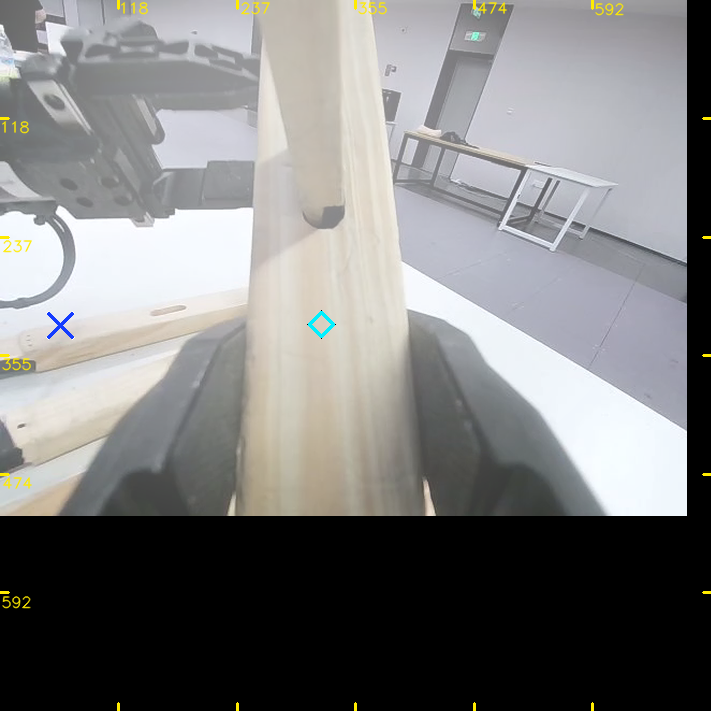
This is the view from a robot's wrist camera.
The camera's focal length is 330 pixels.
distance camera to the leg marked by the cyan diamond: 8.2 centimetres
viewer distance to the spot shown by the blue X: 26.7 centimetres
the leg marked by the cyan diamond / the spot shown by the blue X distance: 29.2 centimetres
